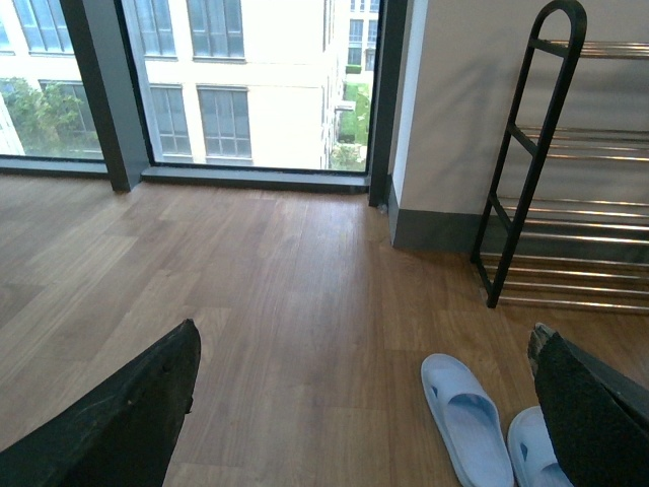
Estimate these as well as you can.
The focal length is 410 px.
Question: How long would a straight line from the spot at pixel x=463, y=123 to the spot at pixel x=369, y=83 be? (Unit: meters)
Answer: approx 0.606 meters

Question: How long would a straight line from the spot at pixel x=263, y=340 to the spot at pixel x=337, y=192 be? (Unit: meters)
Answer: approx 0.744 meters

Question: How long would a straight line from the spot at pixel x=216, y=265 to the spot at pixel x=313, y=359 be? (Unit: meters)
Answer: approx 0.397 meters

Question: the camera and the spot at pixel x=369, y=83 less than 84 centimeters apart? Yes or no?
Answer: No.

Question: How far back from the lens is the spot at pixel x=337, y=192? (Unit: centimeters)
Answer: Its depth is about 141.0 centimeters.

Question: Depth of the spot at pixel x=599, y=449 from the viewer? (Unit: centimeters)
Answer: 7.5 centimeters from the camera.

